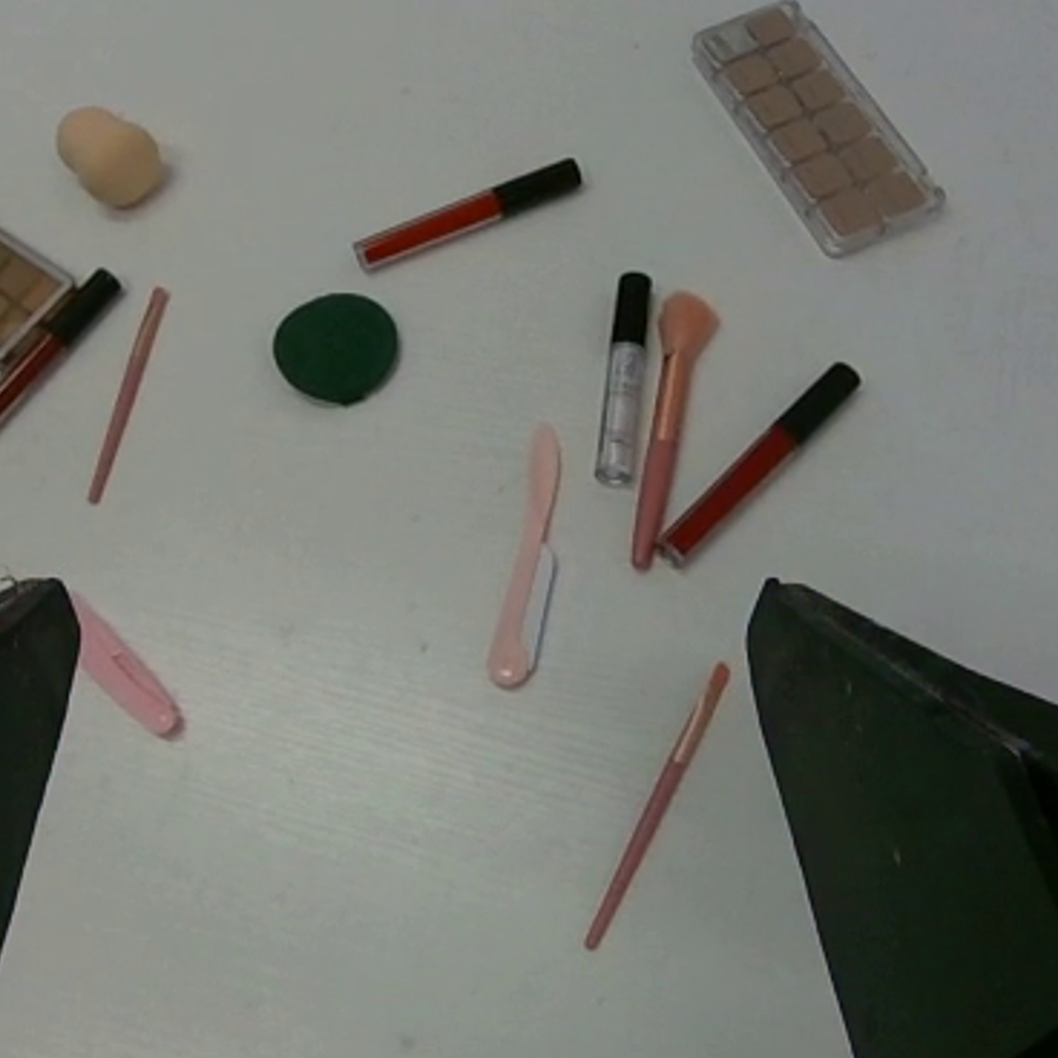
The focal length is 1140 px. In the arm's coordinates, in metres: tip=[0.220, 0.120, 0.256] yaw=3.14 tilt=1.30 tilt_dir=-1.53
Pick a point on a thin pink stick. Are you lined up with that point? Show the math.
Thin pink stick: pixel (659, 809)
Spot straight below the gripper: (525, 840)
Error right in the picture ≈ 0.046 m
Error up in the picture ≈ 0.009 m
Picture right, in the arm's axes = (cos(yaw), sin(yaw)) = (cos(3.14), sin(3.14)) = (-1.000, 0.002)
Picture up, in the arm's axes = (-sin(yaw), cos(yaw)) = (-0.002, -1.000)
Move = error right · picture right + error up · picture up = 0.046 · (-1.000, 0.002) + 0.009 · (-0.002, -1.000) = (-0.046, -0.009) m
Goal = tip + move = (0.220, 0.120) + (-0.046, -0.009) = (0.174, 0.111) m
Distance to move = √((-0.046)² + (-0.009)²) = 0.047 m
Lined up (within 0.02 m)? 0.047 ≥ 0.02, so no
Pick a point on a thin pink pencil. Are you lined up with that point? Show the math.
Thin pink pencil: pixel (127, 392)
Spot straight below the gripper: (525, 840)
Error right in the picture ≈ -0.160 m
Error up in the picture ≈ 0.184 m
Picture right, in the arm's axes = (cos(yaw), sin(yaw)) = (cos(3.14), sin(3.14)) = (-1.000, 0.002)
Picture up, in the arm's axes = (-sin(yaw), cos(yaw)) = (-0.002, -1.000)
Move = error right · picture right + error up · picture up = -0.160 · (-1.000, 0.002) + 0.184 · (-0.002, -1.000) = (0.160, -0.184) m
Goal = tip + move = (0.220, 0.120) + (0.160, -0.184) = (0.380, -0.064) m
Distance to move = √(0.160² + (-0.184)²) = 0.244 m
Lined up (within 0.02 m)? 0.244 ≥ 0.02, so no
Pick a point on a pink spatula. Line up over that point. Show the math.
Pink spatula: pixel (521, 596)
Spot straight below the gripper: (525, 840)
Error right in the picture ≈ 0.002 m
Error up in the picture ≈ 0.086 m
Picture right, in the arm's axes = (cos(yaw), sin(yaw)) = (cos(3.14), sin(3.14)) = (-1.000, 0.002)
Picture up, in the arm's axes = (-sin(yaw), cos(yaw)) = (-0.002, -1.000)
Move = error right · picture right + error up · picture up = 0.002 · (-1.000, 0.002) + 0.086 · (-0.002, -1.000) = (-0.002, -0.086) m
Goal = tip + move = (0.220, 0.120) + (-0.002, -0.086) = (0.218, 0.034) m
Distance to move = √((-0.002)² + (-0.086)²) = 0.086 m
Lined up before moving (within 0.02 m)? 0.086 ≥ 0.02, so no
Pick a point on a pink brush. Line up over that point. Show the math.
Pink brush: pixel (674, 409)
Spot straight below the gripper: (525, 840)
Error right in the picture ≈ 0.064 m
Error up in the picture ≈ 0.156 m
Picture right, in the arm's axes = (cos(yaw), sin(yaw)) = (cos(3.14), sin(3.14)) = (-1.000, 0.002)
Picture up, in the arm's axes = (-sin(yaw), cos(yaw)) = (-0.002, -1.000)
Move = error right · picture right + error up · picture up = 0.064 · (-1.000, 0.002) + 0.156 · (-0.002, -1.000) = (-0.064, -0.156) m
Goal = tip + move = (0.220, 0.120) + (-0.064, -0.156) = (0.156, -0.036) m
Distance to move = √((-0.064)² + (-0.156)²) = 0.169 m
Lined up before moving (within 0.02 m)? 0.169 ≥ 0.02, so no
